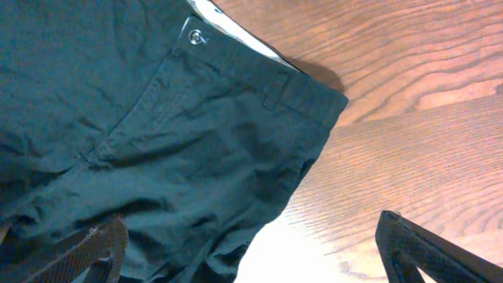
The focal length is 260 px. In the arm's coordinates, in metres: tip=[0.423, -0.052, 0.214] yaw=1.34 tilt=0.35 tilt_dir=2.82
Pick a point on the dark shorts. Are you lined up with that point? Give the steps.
Dark shorts: at (165, 130)
Where the gripper would land: (243, 154)
Offset right in the picture ≈ -0.096 m
Offset up in the picture ≈ 0.030 m
Picture right, in the arm's axes = (cos(yaw), sin(yaw)) = (cos(1.34), sin(1.34)) = (0.229, 0.973)
Picture up, in the arm's axes = (-sin(yaw), cos(yaw)) = (-0.973, 0.229)
Move = offset right · picture right + offset up · picture up = -0.096 · (0.229, 0.973) + 0.030 · (-0.973, 0.229) = (-0.051, -0.087) m
New position = tip + move = (0.423, -0.052) + (-0.051, -0.087) = (0.372, -0.139) m
Distance to move = √((-0.051)² + (-0.087)²) = 0.101 m
Lined up (within 0.02 m)? 0.101 ≥ 0.02, so no
